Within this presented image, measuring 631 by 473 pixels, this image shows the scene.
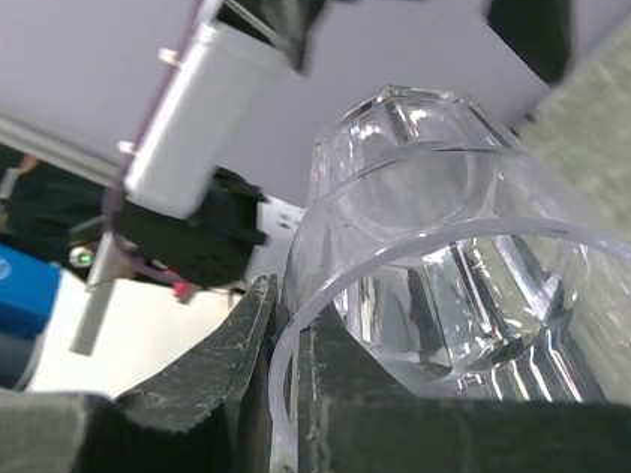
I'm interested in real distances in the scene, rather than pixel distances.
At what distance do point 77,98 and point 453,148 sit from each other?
68.2 cm

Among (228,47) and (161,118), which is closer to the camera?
(228,47)

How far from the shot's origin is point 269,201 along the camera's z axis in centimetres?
53.9

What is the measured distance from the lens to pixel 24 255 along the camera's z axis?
267.2 cm

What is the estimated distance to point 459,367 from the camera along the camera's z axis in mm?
152

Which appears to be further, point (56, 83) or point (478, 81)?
point (478, 81)

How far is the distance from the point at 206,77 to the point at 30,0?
380 millimetres

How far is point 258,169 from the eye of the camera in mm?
855

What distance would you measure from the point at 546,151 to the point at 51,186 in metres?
1.295

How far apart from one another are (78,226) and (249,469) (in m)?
1.616

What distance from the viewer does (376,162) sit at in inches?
5.24

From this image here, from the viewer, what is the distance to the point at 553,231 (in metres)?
0.101

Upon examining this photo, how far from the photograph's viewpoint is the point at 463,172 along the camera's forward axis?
119 millimetres

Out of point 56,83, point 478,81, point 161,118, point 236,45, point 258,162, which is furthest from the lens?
point 258,162

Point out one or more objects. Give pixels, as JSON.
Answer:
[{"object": "glass wall", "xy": [480, 262]}]

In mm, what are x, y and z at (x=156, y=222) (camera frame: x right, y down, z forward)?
(-125, -11, 463)

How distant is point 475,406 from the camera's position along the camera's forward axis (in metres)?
0.034

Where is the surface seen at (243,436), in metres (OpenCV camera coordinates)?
(-0.008, 0.023, 0.068)
